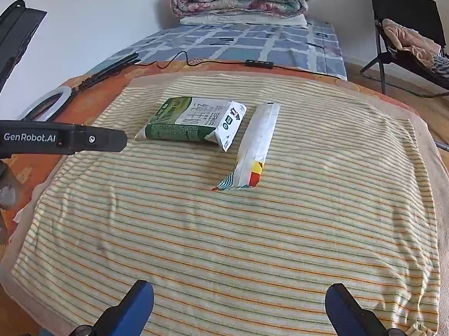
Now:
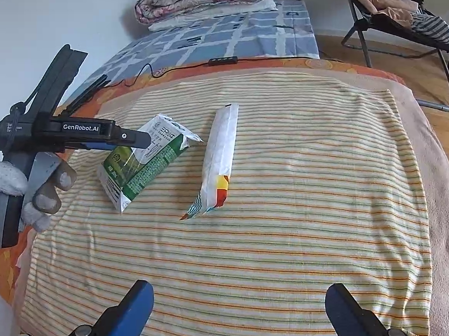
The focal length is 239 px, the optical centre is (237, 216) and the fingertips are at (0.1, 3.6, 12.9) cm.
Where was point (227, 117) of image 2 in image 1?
[268, 112]
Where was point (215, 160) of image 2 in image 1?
[253, 146]
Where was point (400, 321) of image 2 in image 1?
[415, 314]
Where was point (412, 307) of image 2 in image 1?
[425, 303]
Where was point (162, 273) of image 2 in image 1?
[195, 244]
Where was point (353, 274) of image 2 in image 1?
[379, 267]
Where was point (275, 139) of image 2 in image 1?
[311, 141]
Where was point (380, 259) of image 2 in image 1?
[400, 258]
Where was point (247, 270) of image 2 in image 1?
[285, 251]
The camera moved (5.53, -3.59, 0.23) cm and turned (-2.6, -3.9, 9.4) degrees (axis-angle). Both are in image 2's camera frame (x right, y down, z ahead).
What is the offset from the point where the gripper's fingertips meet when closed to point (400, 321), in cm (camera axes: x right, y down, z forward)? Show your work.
Same point in image 1: (415, 314)
Lens distortion: too large to triangulate
Estimated depth ≈ 16.2 cm
Right of the camera ≈ 14.6 cm
Down from the camera ≈ 9.5 cm
From the fingertips = (right, down, depth) − fingertips = (14.6, 9.5, 16.2) − (0.1, 3.6, 12.9) = (14.5, 5.9, 3.3) cm
If I closed now, would that point be between the fingertips? no
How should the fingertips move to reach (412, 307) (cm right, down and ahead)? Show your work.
Same point in image 1: (425, 303)
Lens distortion: too large to triangulate
Estimated depth ≈ 16.2 cm
Right of the camera ≈ 15.9 cm
Down from the camera ≈ 8.3 cm
From the fingertips = (right, down, depth) − fingertips = (15.9, 8.3, 16.2) − (0.1, 3.6, 12.9) = (15.8, 4.7, 3.3) cm
If I closed now, would that point be between the fingertips? no
